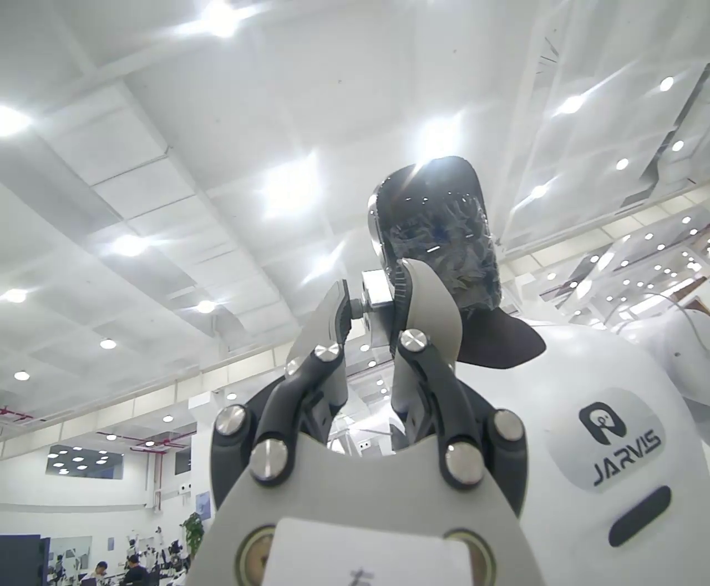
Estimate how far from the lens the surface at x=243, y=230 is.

Roughly 3466 mm.

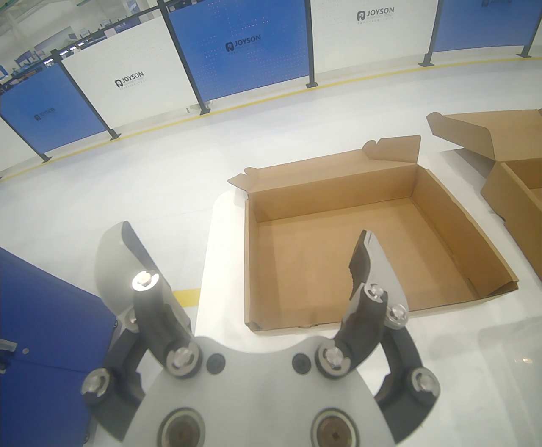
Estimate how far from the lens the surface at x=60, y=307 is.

Roughly 802 mm.

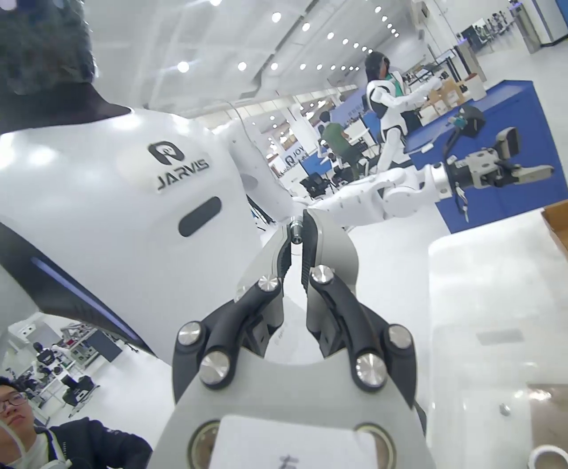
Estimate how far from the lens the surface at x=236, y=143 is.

Roughly 418 mm.

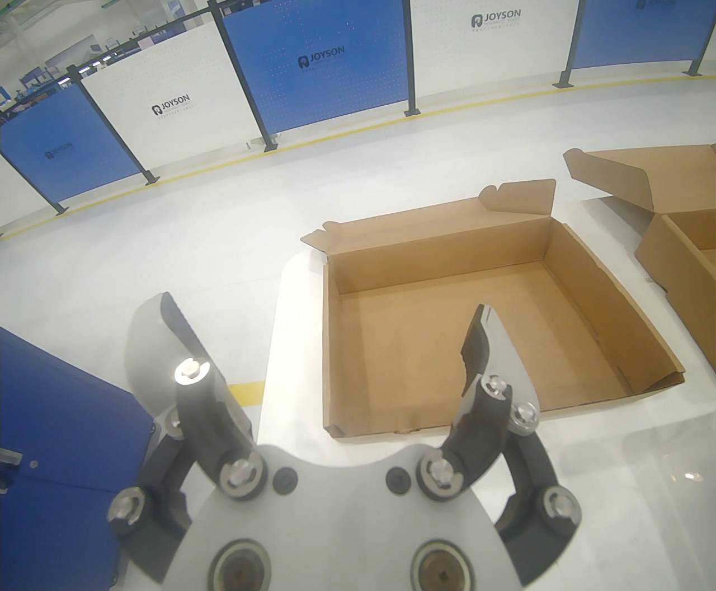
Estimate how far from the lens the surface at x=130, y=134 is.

Roughly 2689 mm.

